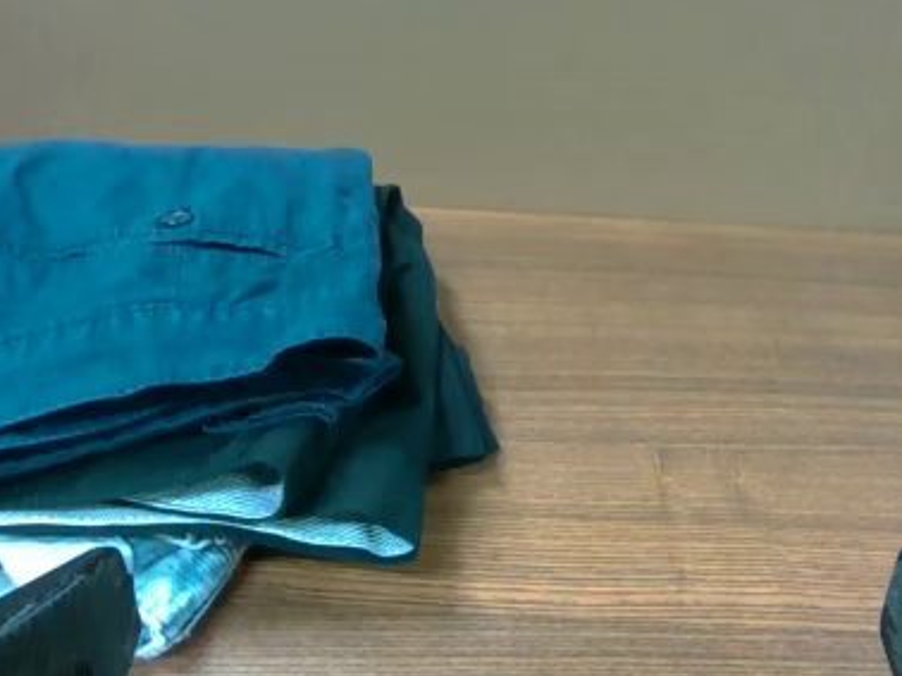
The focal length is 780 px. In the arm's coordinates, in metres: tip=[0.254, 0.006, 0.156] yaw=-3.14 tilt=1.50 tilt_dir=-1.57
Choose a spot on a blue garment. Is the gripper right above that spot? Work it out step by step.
Blue garment: at (41, 302)
Where the gripper would land: below the picture
Offset right in the picture ≈ -0.179 m
Offset up in the picture ≈ 0.193 m
Picture right, in the arm's axes = (cos(yaw), sin(yaw)) = (cos(-3.14), sin(-3.14)) = (-1.000, -0.002)
Picture up, in the arm's axes = (-sin(yaw), cos(yaw)) = (0.002, -1.000)
Move = offset right · picture right + offset up · picture up = -0.179 · (-1.000, -0.002) + 0.193 · (0.002, -1.000) = (0.179, -0.193) m
Goal = tip + move = (0.254, 0.006) + (0.179, -0.193) = (0.433, -0.187) m
Distance to move = √(0.179² + (-0.193)²) = 0.263 m
Lined up (within 0.02 m)? 0.263 ≥ 0.02, so no
